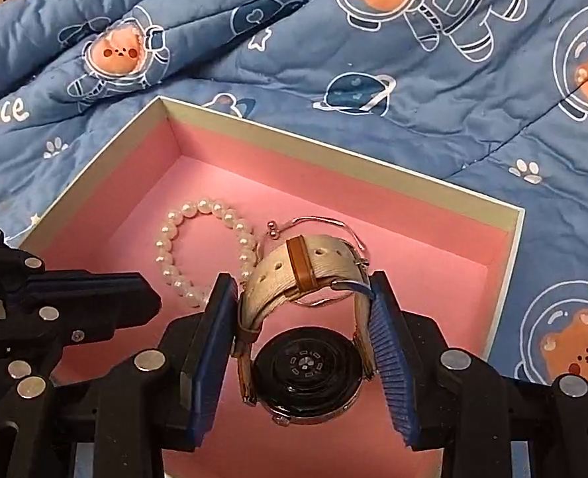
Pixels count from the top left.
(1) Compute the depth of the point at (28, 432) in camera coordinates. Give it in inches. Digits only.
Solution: 2.2
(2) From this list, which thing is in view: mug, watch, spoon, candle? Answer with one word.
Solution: Watch
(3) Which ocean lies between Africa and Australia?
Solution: The Indian Ocean lies between Africa and Australia.
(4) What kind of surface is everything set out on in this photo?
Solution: Everything is on a blue quilted fabric printed with cartoon astronauts and planets.
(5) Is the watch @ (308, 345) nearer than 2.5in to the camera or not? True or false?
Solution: False.
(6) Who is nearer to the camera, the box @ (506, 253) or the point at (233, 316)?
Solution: point at (233, 316)
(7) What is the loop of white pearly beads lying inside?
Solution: A pink-lined open box
